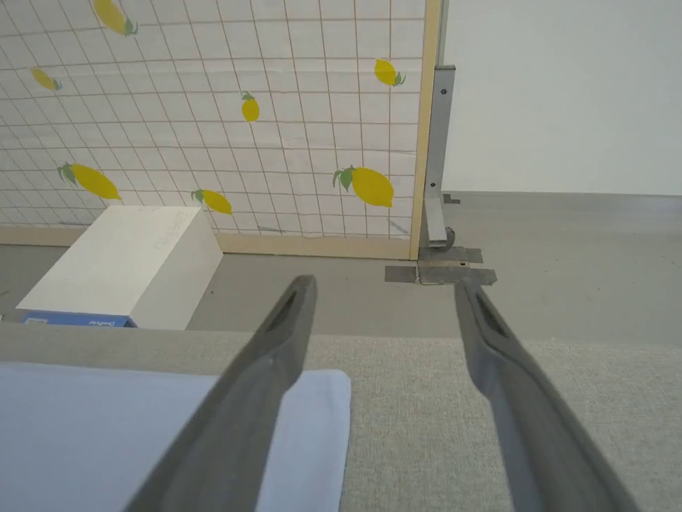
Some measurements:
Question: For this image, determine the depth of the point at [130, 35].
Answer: 55.9cm

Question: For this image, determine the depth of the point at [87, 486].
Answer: 21.0cm

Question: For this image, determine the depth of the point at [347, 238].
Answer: 80.0cm

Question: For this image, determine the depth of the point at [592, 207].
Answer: 85.2cm

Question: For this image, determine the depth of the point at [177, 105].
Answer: 63.1cm

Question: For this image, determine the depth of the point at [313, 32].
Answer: 51.7cm

